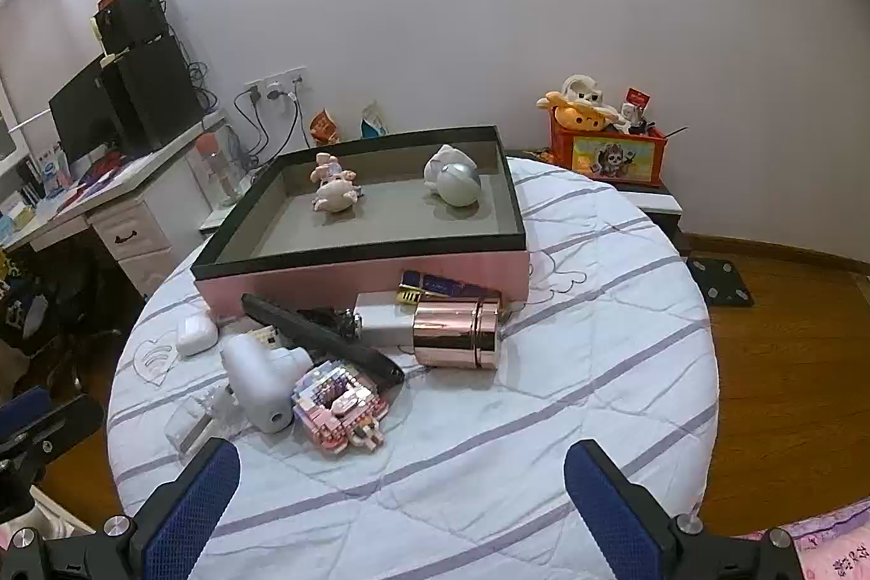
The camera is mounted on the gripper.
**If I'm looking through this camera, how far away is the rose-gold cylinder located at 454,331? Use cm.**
Maybe 23.5 cm.

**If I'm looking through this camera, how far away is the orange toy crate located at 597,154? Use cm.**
Maybe 90.6 cm.

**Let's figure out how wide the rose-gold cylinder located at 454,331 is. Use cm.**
About 5.2 cm.

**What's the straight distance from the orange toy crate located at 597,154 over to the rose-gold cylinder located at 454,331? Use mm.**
Around 982 mm, point to point.

